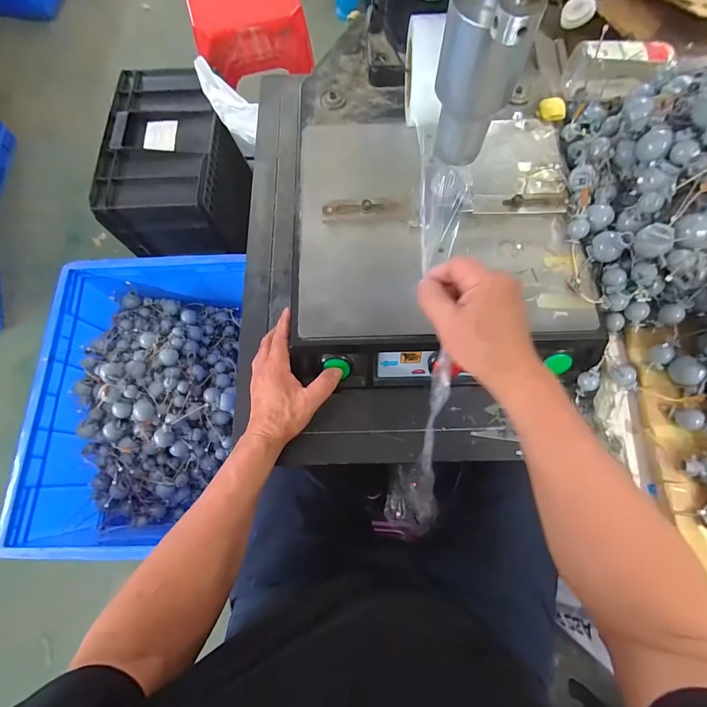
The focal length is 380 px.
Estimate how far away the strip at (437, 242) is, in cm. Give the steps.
Endpoints: (446, 162), (401, 539)
Real span ~ 42.0 cm
Span in the image = sqrt((446 - 401)**2 + (539 - 162)**2) = 380 px
Depth = focal length * real span / span in the image = 380 * 42.0 / 380 = 42.0 cm
